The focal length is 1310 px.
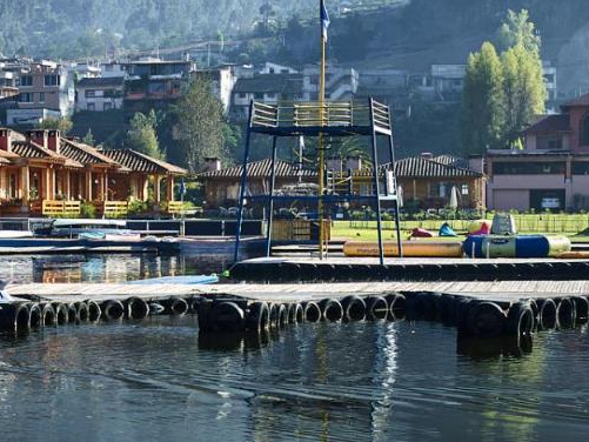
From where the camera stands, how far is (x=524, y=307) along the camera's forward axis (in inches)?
1314

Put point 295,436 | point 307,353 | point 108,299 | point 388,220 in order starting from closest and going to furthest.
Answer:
point 295,436 < point 307,353 < point 108,299 < point 388,220

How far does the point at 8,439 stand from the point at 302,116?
84.6 feet

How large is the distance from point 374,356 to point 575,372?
15.3 ft

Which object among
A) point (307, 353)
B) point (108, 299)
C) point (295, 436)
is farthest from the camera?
point (108, 299)

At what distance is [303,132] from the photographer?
42.6 metres

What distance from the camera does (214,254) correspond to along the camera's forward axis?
234ft

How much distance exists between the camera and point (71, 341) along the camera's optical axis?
32.3 meters

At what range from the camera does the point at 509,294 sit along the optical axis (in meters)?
37.0

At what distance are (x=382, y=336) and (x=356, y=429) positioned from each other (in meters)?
13.0

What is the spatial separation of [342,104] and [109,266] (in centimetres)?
2246

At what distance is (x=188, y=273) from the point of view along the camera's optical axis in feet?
189

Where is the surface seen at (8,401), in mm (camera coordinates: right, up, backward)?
(-5150, -3252, -23245)

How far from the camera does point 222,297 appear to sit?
3352 cm

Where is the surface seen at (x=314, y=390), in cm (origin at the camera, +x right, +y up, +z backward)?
(38, -323, -2479)

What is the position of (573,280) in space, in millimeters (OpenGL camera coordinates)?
(9120, -1965, -43392)

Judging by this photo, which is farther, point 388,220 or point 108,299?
point 388,220

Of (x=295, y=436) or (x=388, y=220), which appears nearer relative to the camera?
(x=295, y=436)

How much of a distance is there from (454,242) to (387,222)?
2655cm

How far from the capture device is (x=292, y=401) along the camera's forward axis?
77.1 ft

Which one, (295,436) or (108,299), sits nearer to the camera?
(295,436)

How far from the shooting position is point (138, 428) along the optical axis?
67.7ft

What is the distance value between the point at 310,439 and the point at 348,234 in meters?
46.5
